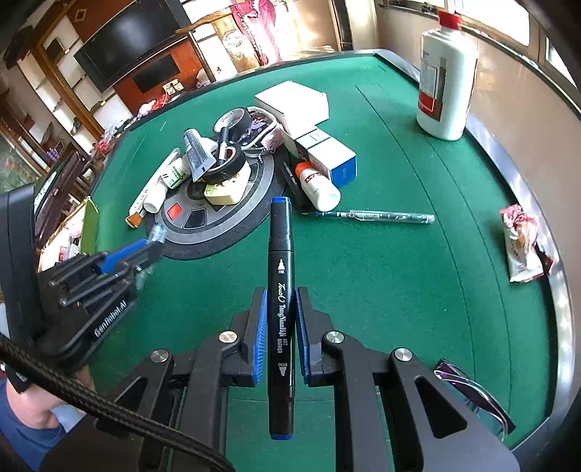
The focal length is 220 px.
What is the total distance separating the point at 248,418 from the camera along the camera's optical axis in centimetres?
14.8

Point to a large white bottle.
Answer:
(445, 76)

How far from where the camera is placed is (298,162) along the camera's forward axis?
25.7 centimetres

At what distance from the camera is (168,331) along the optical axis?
206 mm

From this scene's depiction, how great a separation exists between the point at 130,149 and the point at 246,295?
0.558m

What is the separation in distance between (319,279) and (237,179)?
0.469 feet

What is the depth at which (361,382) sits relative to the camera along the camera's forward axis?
0.178 feet

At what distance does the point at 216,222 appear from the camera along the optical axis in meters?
0.251

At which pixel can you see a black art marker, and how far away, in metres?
[280,291], 0.112 metres

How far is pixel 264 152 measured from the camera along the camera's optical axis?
0.274 meters

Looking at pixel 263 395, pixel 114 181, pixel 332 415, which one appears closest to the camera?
pixel 332 415

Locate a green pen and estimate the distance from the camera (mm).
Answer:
[374, 217], 200 mm

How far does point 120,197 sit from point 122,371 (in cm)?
32.9

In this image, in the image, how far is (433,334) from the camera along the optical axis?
141mm

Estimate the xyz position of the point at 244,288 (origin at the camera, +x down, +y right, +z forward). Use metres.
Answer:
(0.044, -0.033, 0.207)

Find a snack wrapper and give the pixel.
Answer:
(523, 247)

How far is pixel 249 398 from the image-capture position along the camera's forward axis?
157 mm

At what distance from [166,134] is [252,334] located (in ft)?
1.705

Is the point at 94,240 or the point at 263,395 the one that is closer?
the point at 263,395

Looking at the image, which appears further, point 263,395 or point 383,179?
point 383,179

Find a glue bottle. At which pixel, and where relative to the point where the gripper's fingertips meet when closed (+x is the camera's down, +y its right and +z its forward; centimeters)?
(320, 185), offset (-8.8, 3.6, 7.2)

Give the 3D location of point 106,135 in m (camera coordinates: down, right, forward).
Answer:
(-1.194, -1.973, 1.761)
